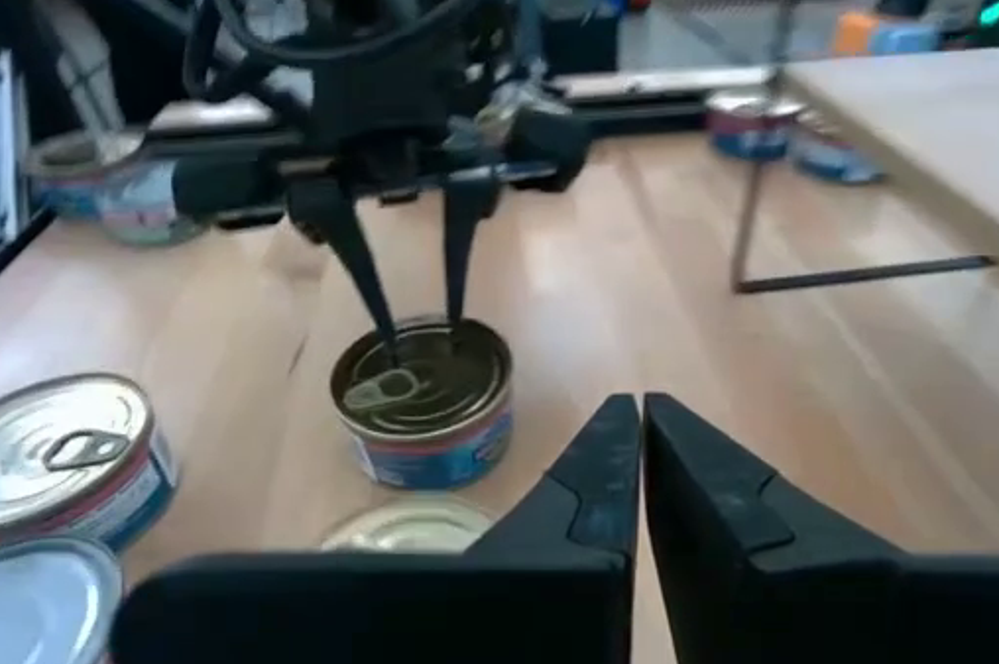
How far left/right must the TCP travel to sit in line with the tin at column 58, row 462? Left: 22.9 centimetres.
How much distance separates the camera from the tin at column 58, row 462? Roughly 27.0 centimetres.
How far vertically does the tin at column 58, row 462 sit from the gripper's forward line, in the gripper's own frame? Down: 9.3 centimetres.
